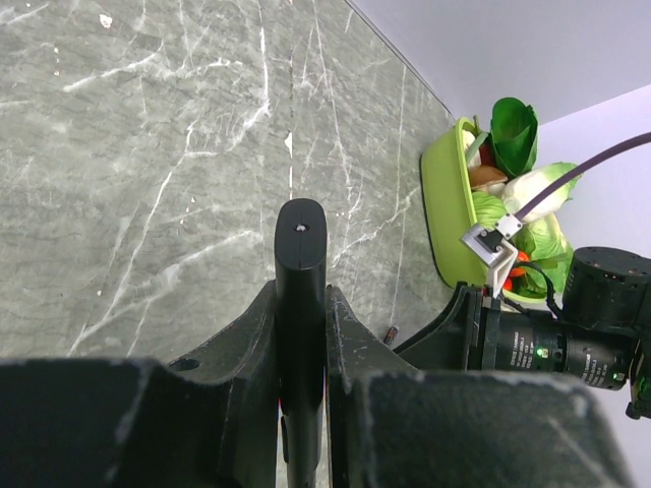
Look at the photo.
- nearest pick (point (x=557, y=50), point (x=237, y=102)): point (x=237, y=102)
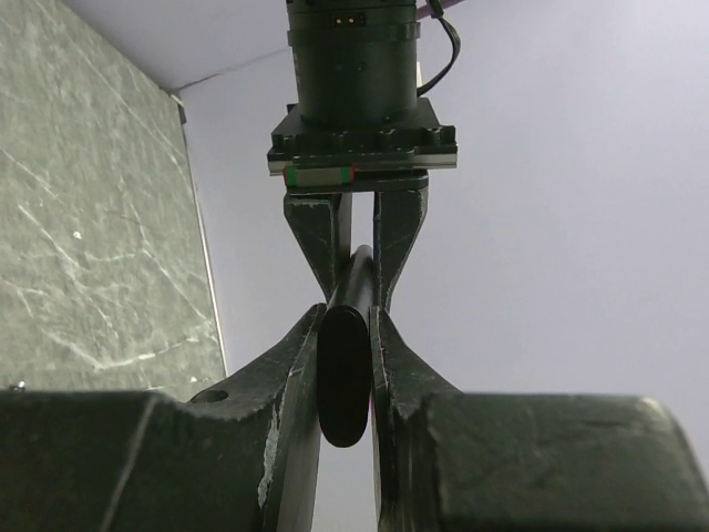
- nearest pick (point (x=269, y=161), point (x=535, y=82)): point (x=269, y=161)
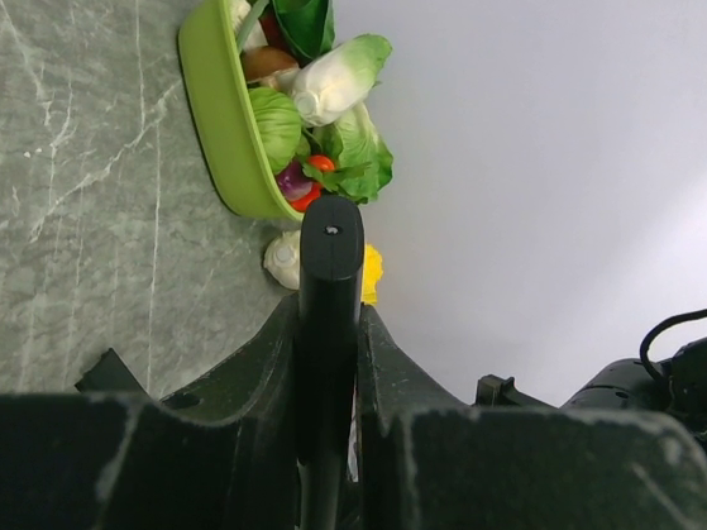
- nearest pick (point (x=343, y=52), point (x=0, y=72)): point (x=0, y=72)
